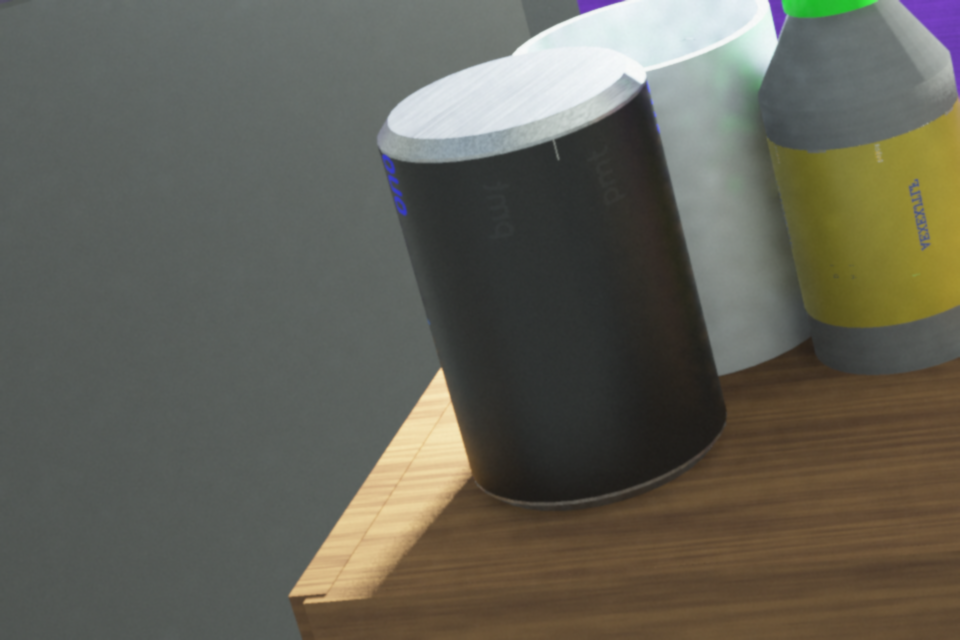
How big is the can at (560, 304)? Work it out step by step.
Actual span: about 12.7 cm
Edge pixels: (499, 59), (610, 503)
Span in pixels = sqrt((610 - 499)^2 + (503 - 59)^2) = 458 px
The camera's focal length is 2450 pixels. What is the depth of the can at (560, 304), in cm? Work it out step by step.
Depth = focal length * actual span / span in pixels = 2450 * 12.7 / 458 = 67.9 cm
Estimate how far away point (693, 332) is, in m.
0.663
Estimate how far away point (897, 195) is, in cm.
67.2
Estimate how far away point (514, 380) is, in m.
0.649
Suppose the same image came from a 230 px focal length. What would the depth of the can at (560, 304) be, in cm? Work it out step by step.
Depth = focal length * actual span / span in pixels = 230 * 12.7 / 458 = 6.4 cm
